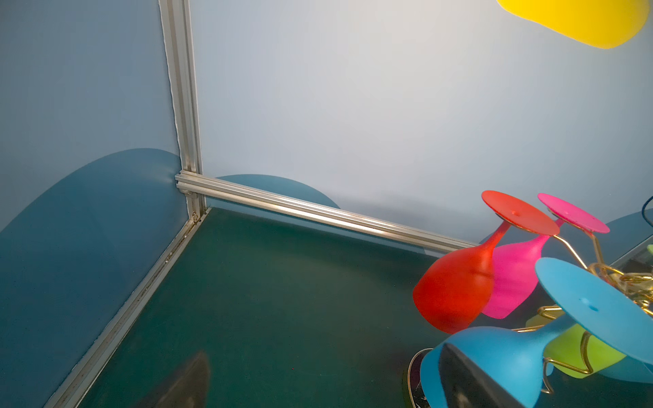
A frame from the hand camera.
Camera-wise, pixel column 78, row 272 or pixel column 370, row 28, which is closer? Pixel column 78, row 272.
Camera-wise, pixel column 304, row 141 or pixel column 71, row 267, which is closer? Pixel column 71, row 267.
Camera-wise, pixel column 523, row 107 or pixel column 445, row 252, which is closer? Pixel column 523, row 107.
